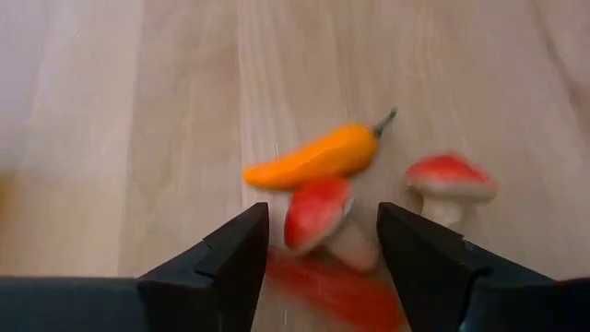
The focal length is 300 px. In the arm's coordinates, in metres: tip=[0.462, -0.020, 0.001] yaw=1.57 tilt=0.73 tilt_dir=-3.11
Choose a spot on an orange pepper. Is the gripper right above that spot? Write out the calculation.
Orange pepper: at (317, 154)
Where the gripper would land: (325, 220)
Gap right in the picture ≈ -0.002 m
Gap up in the picture ≈ 0.023 m
Picture right, in the arm's axes = (cos(yaw), sin(yaw)) = (cos(1.57), sin(1.57)) = (0.001, 1.000)
Picture up, in the arm's axes = (-sin(yaw), cos(yaw)) = (-1.000, 0.001)
Move = gap right × picture right + gap up × picture up = -0.002 × (0.001, 1.000) + 0.023 × (-1.000, 0.001) = (-0.023, -0.002) m
Goal = tip + move = (0.462, -0.020) + (-0.023, -0.002) = (0.439, -0.022) m
Length of the move = √((-0.023)² + (-0.002)²) = 0.023 m
Lined up (within 0.02 m)? 0.023 ≥ 0.02, so no
